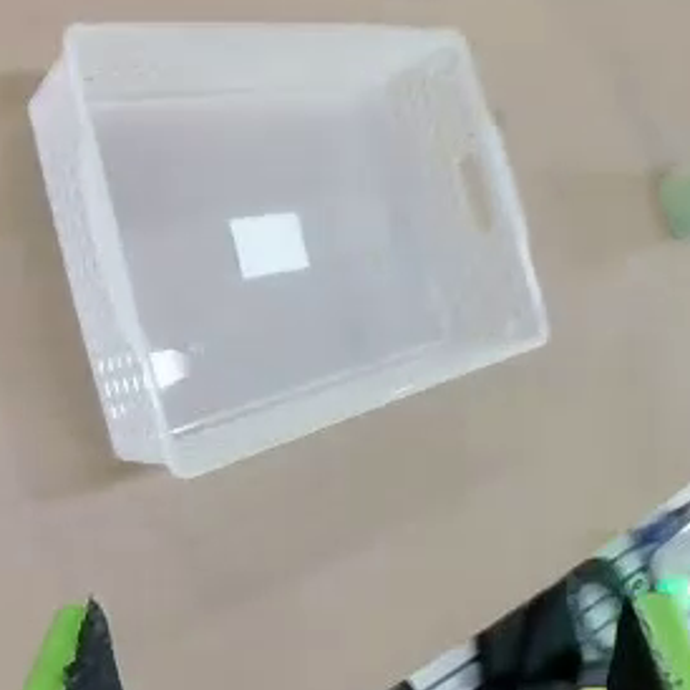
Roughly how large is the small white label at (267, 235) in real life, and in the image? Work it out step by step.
Real size: about 3.6 cm
Opposite edges: (264, 214), (274, 273)
Size in pixels = sqrt((274 - 264)^2 + (273 - 214)^2) = 60 px
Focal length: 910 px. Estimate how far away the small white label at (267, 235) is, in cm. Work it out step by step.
Distance from the camera = focal length * real size / size in pixels = 910 * 3.6 / 60 = 54.6 cm
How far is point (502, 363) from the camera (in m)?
0.65
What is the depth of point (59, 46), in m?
0.46
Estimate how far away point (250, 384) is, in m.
0.51
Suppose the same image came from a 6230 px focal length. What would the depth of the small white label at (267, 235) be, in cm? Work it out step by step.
Distance from the camera = focal length * real size / size in pixels = 6230 * 3.6 / 60 = 373.8 cm
